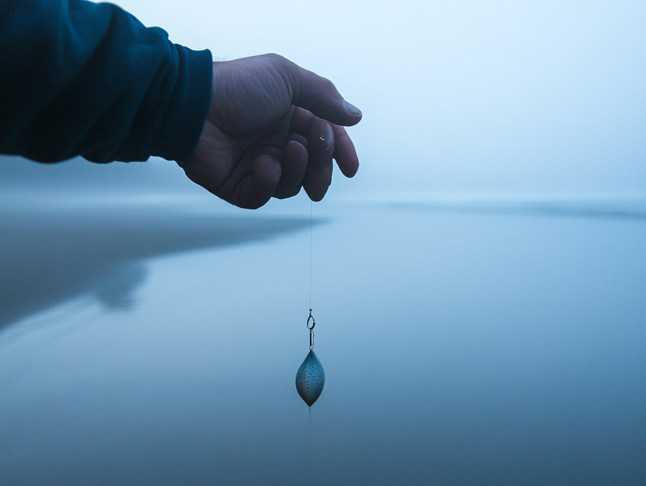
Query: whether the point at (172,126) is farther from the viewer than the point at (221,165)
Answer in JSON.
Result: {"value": false}
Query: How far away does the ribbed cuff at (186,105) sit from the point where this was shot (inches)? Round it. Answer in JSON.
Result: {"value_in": 14}
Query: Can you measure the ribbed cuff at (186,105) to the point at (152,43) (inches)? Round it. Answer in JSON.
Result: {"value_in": 2}
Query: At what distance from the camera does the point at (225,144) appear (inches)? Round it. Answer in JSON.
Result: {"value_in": 17}
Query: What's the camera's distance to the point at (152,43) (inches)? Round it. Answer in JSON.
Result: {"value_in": 12}
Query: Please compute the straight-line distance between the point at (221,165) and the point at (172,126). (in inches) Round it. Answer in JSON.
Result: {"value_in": 3}
